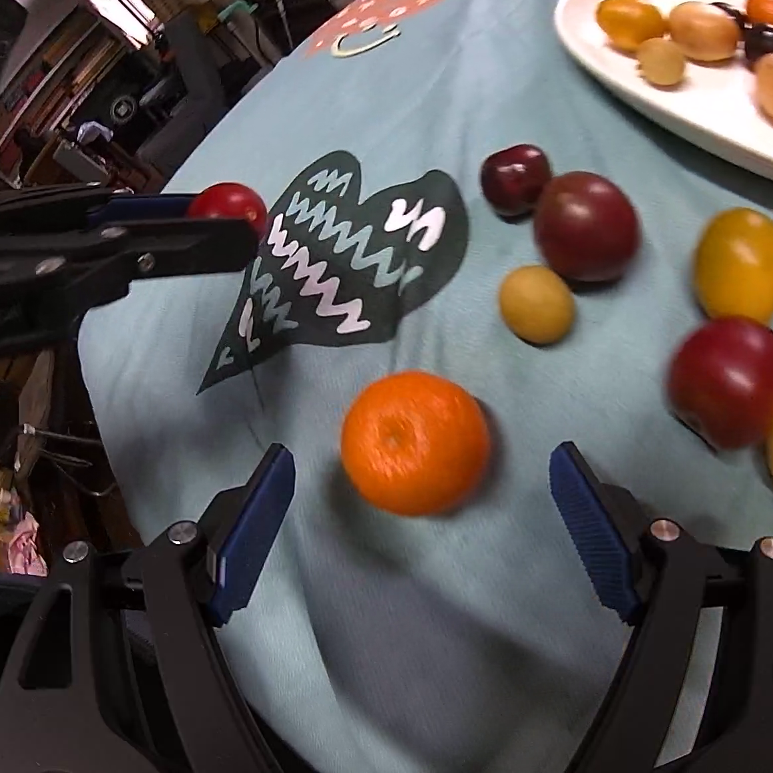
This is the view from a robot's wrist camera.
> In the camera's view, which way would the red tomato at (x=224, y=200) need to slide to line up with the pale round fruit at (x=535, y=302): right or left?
right
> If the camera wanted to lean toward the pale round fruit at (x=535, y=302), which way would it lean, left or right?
right
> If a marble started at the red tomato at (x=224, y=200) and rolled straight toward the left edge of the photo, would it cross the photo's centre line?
no
